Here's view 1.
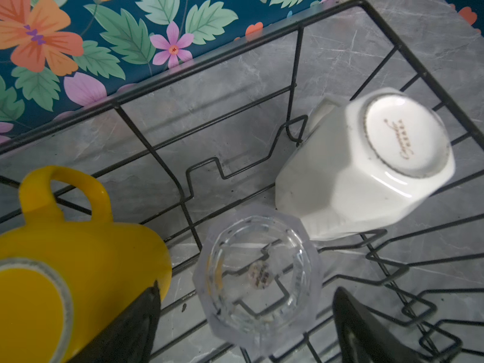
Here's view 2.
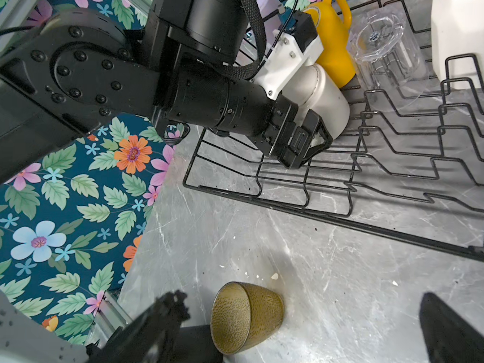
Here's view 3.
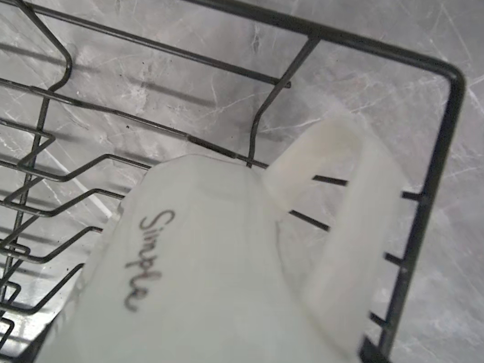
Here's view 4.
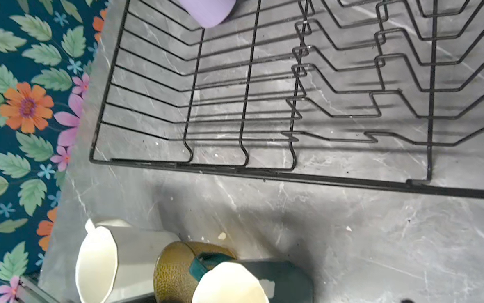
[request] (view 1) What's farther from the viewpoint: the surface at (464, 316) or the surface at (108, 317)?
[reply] surface at (464, 316)
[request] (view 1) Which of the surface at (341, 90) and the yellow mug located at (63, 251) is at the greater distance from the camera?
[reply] surface at (341, 90)
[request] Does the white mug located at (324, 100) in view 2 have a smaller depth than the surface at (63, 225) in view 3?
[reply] no
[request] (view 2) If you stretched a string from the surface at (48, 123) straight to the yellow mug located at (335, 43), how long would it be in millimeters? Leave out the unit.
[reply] 305
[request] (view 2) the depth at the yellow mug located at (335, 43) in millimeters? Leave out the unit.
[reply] 299
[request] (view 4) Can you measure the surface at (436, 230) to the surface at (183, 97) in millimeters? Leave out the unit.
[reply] 411
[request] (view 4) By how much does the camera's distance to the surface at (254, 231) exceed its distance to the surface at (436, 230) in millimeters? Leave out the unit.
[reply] 120
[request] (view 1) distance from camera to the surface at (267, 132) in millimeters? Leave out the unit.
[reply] 255
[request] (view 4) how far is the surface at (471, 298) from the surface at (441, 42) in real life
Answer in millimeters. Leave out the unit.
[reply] 232
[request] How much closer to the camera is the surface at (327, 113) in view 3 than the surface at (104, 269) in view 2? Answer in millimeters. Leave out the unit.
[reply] 533
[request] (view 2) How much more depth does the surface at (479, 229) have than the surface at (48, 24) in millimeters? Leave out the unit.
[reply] 32
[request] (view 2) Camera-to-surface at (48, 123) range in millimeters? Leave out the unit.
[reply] 198
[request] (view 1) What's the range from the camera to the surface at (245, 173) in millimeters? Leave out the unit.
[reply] 239
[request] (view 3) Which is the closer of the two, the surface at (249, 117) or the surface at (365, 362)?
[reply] surface at (365, 362)
